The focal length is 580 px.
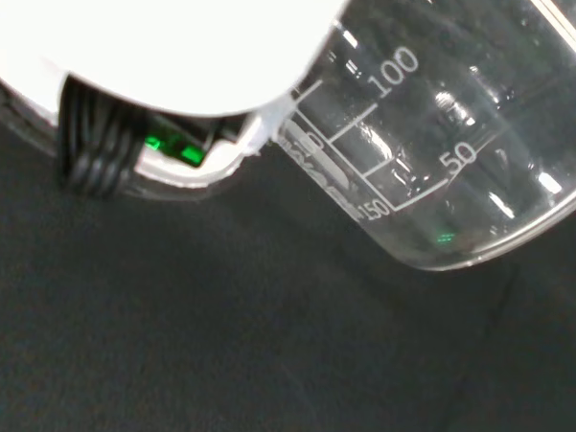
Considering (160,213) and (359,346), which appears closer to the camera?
(160,213)

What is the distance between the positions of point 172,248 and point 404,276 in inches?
5.07

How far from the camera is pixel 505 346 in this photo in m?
0.349

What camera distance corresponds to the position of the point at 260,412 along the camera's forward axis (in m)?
0.279

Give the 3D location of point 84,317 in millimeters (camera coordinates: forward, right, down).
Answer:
(243, -84, 42)

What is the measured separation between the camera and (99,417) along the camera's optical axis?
24.6cm

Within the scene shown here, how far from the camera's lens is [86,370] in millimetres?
244

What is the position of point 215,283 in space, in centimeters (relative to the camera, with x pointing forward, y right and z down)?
(26.7, -3.3, 3.1)

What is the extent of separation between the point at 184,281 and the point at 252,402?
6.8 cm

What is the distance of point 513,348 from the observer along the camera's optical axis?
35.2 centimetres

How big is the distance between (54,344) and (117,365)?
27mm

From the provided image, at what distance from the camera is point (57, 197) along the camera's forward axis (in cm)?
23.7

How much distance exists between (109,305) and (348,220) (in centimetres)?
12.2

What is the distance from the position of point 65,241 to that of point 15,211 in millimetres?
22

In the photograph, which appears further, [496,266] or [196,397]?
[496,266]

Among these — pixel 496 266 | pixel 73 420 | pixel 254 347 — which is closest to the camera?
pixel 73 420

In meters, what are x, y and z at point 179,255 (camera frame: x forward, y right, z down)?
(0.260, -0.048, 0.018)

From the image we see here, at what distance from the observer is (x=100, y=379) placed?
0.807ft

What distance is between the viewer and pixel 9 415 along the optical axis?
23.1cm

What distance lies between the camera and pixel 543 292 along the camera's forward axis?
0.362 metres

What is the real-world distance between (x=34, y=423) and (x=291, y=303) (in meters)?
0.121

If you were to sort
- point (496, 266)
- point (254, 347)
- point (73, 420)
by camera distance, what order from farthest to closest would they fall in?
point (496, 266), point (254, 347), point (73, 420)
